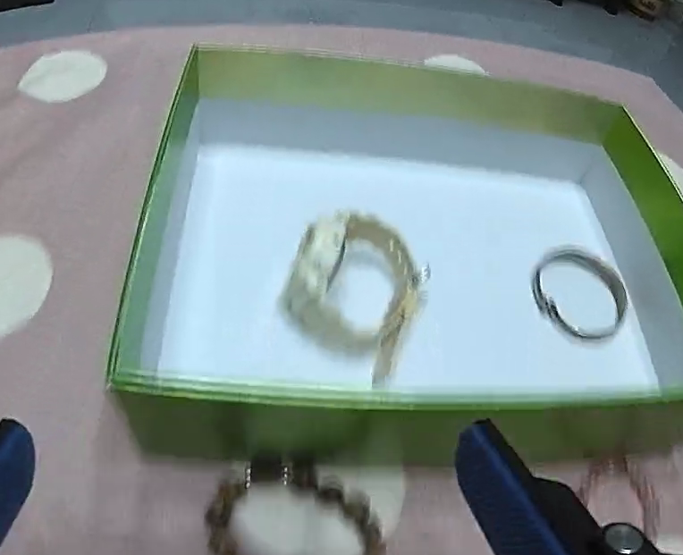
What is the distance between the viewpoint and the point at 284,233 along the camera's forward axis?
29.6 centimetres

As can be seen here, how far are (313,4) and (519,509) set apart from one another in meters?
1.615

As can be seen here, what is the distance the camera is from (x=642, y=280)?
0.978 ft

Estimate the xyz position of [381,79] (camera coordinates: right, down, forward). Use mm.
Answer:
(25, -112, 301)

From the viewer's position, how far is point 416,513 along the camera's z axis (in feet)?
0.707

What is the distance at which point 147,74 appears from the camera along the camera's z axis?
0.377m

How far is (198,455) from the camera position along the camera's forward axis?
0.203 m

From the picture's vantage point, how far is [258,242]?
0.948 feet

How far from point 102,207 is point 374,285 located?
158 mm

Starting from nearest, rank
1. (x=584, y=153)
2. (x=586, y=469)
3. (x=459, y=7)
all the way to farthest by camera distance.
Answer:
1. (x=586, y=469)
2. (x=584, y=153)
3. (x=459, y=7)

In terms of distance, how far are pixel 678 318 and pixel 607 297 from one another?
51mm

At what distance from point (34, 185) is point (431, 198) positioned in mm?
243

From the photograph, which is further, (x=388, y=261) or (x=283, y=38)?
(x=283, y=38)

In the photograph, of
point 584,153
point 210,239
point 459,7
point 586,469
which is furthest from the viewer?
point 459,7

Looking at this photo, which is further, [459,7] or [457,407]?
[459,7]

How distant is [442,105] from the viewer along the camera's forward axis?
1.037 ft

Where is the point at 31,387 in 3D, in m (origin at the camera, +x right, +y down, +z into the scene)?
(-0.138, 0.051, 0.216)

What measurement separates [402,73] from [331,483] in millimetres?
220

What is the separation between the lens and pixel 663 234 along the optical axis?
28.0 cm

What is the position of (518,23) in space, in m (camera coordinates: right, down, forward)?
(0.622, -0.831, 1.638)

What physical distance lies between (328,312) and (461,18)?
63.68 inches

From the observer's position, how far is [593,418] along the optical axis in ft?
0.622
